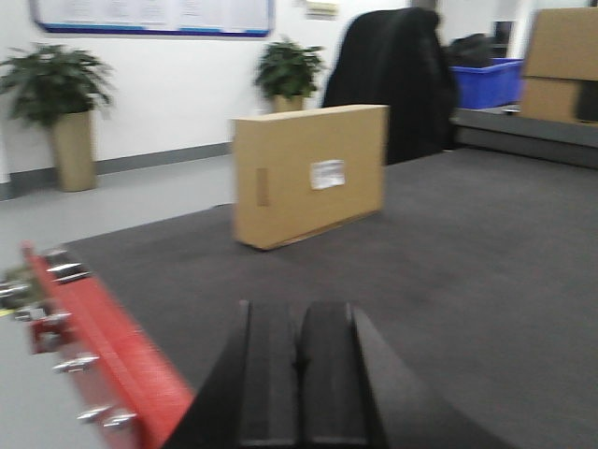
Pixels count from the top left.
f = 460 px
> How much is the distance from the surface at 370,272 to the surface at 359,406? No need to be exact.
52 cm
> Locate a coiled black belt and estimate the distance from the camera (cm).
Coiled black belt not visible
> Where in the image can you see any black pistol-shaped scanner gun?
Not in this picture
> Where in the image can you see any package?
308,172
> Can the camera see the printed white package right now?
No
